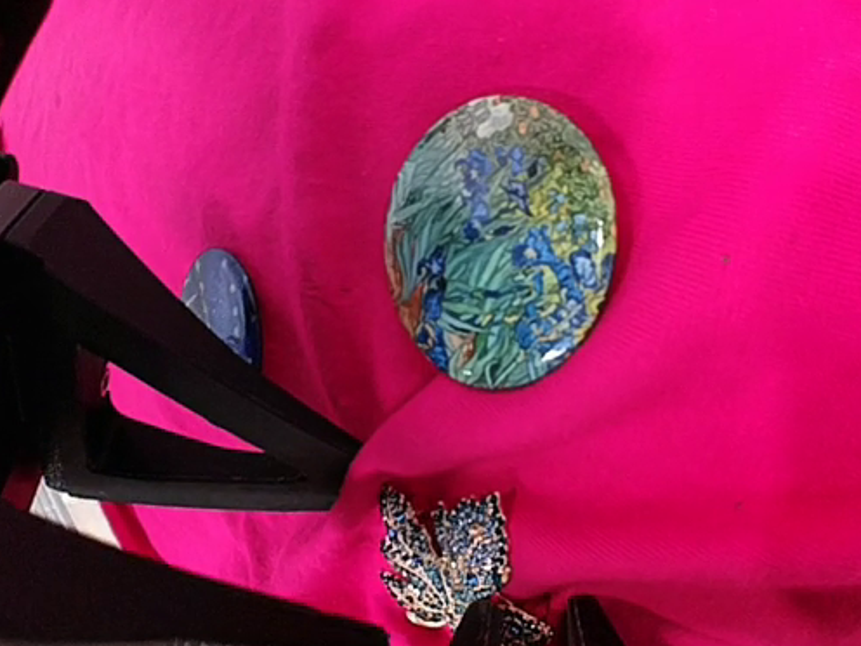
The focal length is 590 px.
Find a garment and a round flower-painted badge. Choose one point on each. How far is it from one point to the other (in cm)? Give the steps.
Garment: pixel (799, 462), depth ≈ 7.3 cm
Round flower-painted badge: pixel (502, 214), depth ≈ 8.7 cm
Difference in the image plane ≈ 5.4 cm
Depth difference = 8.7 − 7.3 = 1.4 cm
Distance = √(difference in the image plane² + depth difference²) = √(5.4² + 1.4²) = 5.6 cm
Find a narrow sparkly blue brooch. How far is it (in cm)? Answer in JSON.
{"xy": [433, 582], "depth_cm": 10.4}
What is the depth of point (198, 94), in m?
0.146
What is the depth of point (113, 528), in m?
0.222
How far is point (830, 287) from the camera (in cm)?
6.8
